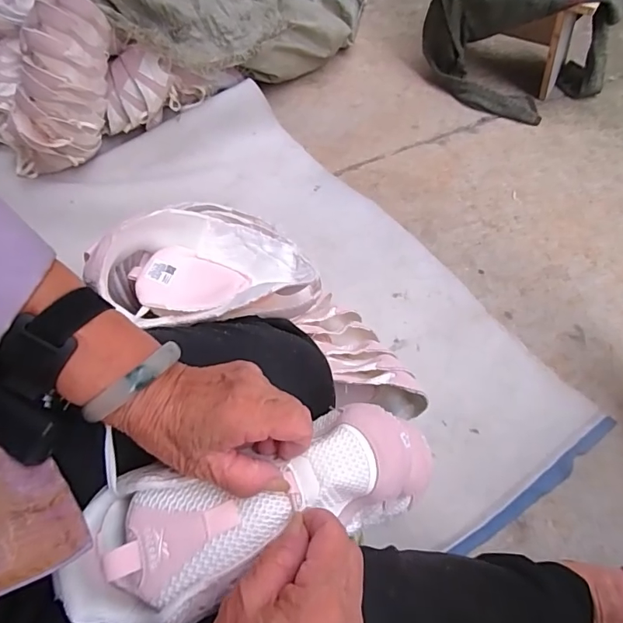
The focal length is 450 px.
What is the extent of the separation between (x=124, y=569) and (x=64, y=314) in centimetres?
15.1

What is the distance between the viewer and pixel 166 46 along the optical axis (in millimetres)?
853

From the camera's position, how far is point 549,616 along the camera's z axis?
413 millimetres

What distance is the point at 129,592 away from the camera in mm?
315

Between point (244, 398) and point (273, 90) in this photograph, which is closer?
point (244, 398)

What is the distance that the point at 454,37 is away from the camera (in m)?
1.006

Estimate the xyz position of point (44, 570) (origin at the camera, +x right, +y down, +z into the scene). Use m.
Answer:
(-0.144, 0.138, 0.261)

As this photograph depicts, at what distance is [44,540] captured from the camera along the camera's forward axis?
0.271 metres

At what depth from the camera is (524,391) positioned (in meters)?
0.682

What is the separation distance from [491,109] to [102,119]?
88.0 centimetres

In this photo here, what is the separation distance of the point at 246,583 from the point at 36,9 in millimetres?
975

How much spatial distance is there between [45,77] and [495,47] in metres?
1.069

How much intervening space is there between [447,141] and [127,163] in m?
0.726

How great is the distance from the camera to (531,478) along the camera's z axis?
0.633 meters

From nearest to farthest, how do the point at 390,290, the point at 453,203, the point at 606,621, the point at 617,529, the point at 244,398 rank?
1. the point at 244,398
2. the point at 606,621
3. the point at 617,529
4. the point at 390,290
5. the point at 453,203

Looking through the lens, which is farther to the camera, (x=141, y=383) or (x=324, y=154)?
(x=324, y=154)

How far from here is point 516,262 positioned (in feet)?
2.680

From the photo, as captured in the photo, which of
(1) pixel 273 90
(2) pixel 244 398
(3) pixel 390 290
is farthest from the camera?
(1) pixel 273 90

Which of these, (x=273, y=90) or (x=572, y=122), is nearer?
(x=572, y=122)

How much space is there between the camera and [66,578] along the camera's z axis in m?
0.290

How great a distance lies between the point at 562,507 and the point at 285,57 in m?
1.053

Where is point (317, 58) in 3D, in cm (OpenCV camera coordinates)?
(1.6, -65.0, 109.7)

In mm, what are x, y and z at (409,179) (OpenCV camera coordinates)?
(212, -286, 934)
